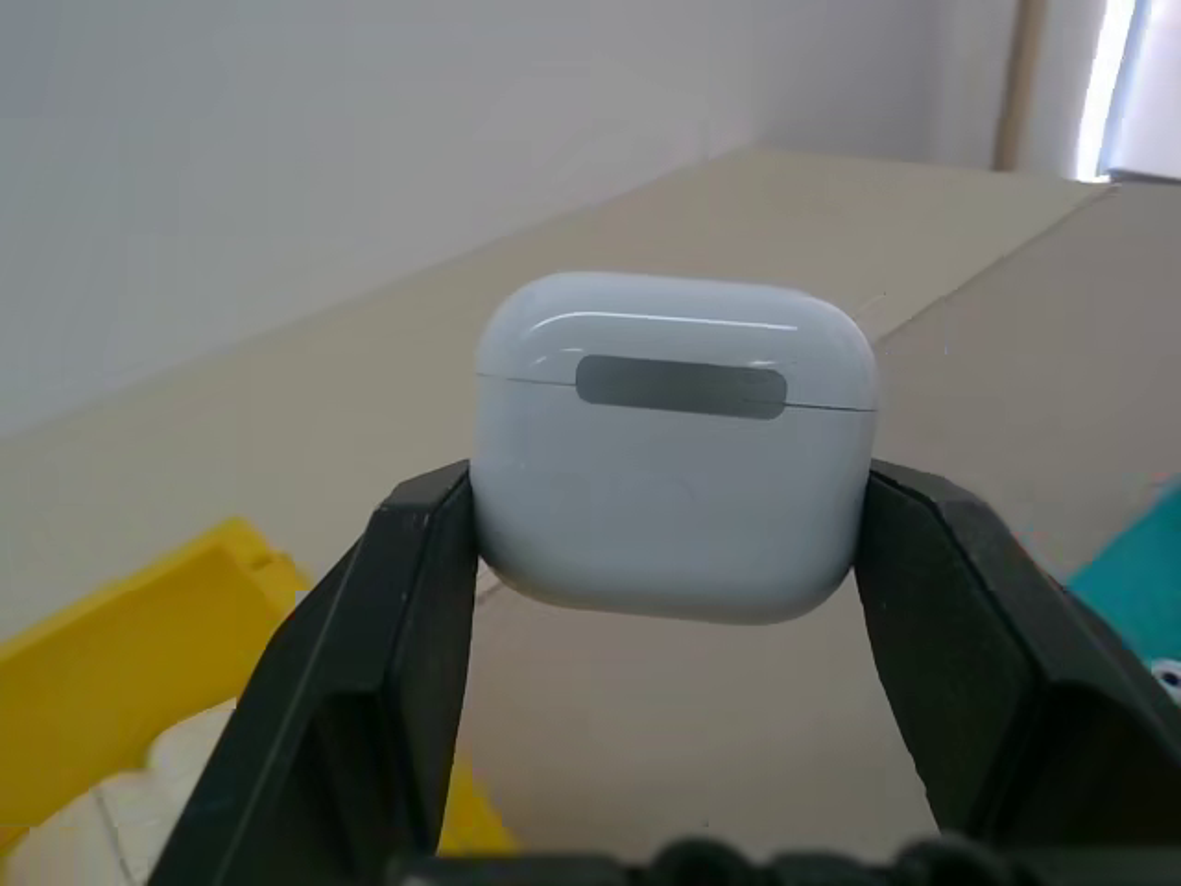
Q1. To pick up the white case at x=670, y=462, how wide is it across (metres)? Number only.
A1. 0.048

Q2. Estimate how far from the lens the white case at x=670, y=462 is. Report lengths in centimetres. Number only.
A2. 8.6

